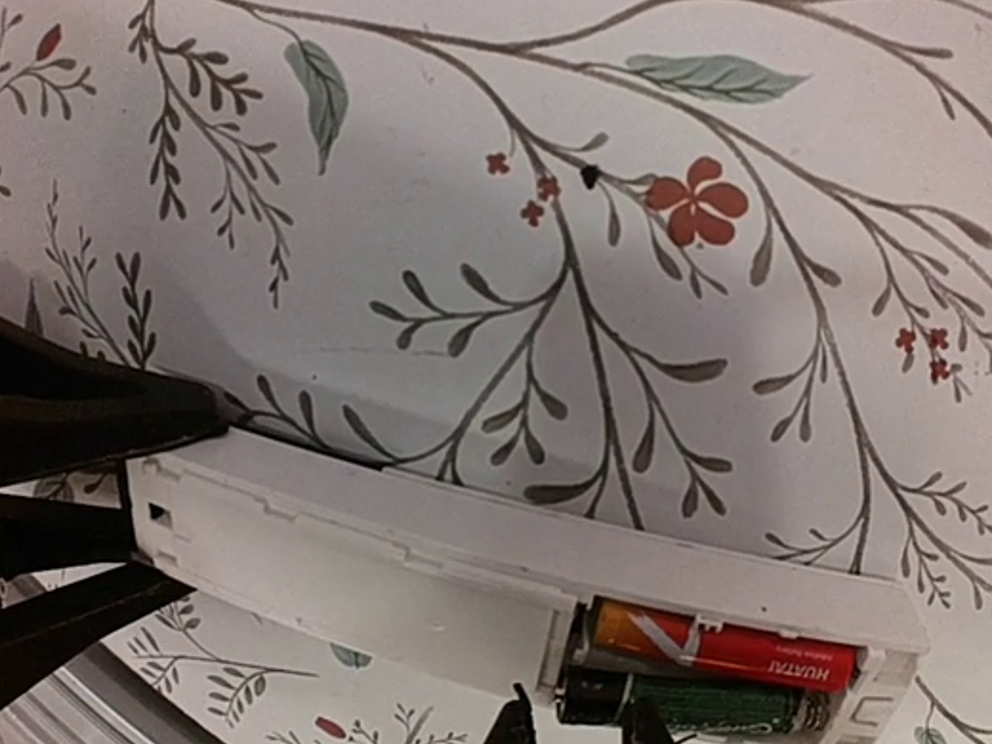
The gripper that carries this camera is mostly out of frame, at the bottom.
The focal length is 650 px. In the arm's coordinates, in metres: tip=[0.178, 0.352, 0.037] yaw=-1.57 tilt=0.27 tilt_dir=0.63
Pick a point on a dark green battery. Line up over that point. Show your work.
Dark green battery: at (720, 708)
Spot straight below the gripper: (599, 624)
Error right in the image: about 0.023 m
Error up in the image: about 0.001 m
Image right, in the arm's axes = (cos(yaw), sin(yaw)) = (cos(-1.57), sin(-1.57)) = (0.001, -1.000)
Image up, in the arm's axes = (-sin(yaw), cos(yaw)) = (1.000, 0.001)
Move = error right * image right + error up * image up = 0.023 * (0.001, -1.000) + 0.001 * (1.000, 0.001) = (0.001, -0.023) m
New position = tip + move = (0.178, 0.352) + (0.001, -0.023) = (0.179, 0.329) m
Length of the move = sqrt(0.001^2 + (-0.023)^2) = 0.023 m
Lined up before the move (within 0.02 m)? 0.023 >= 0.02, so no
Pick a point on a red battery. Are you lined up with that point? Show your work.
Red battery: at (744, 653)
Spot straight below the gripper: (599, 624)
Error right in the image: about 0.026 m
Error up in the image: about 0.011 m, ignoring height (the point only appears below the landing spot because of the viewpoint)
Image right, in the arm's axes = (cos(yaw), sin(yaw)) = (cos(-1.57), sin(-1.57)) = (0.001, -1.000)
Image up, in the arm's axes = (-sin(yaw), cos(yaw)) = (1.000, 0.001)
Move = error right * image right + error up * image up = 0.026 * (0.001, -1.000) + 0.011 * (1.000, 0.001) = (0.011, -0.026) m
New position = tip + move = (0.178, 0.352) + (0.011, -0.026) = (0.189, 0.326) m
Length of the move = sqrt(0.011^2 + (-0.026)^2) = 0.028 m
Lined up (within 0.02 m)? 0.028 >= 0.02, so no
